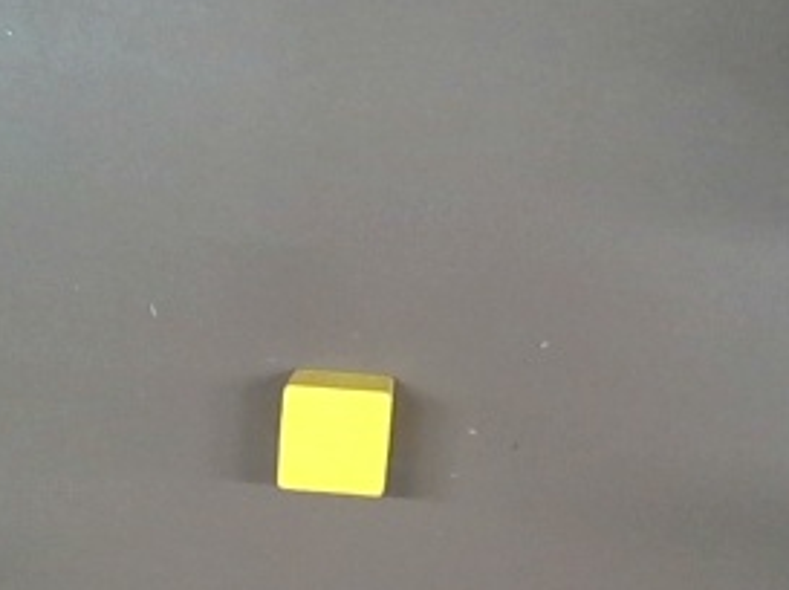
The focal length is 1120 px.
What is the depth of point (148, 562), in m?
0.58
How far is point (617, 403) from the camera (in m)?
0.56
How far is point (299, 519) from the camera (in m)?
0.57
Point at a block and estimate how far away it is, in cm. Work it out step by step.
Position in the image: (336, 435)
Edges: (278, 428), (394, 438)
Apparent size = sqrt((394 - 278)**2 + (438 - 428)**2) = 116 px
Real size ~ 5.3 cm
Depth = focal length * real size / apparent size = 1120 * 5.3 / 116 = 51.2 cm
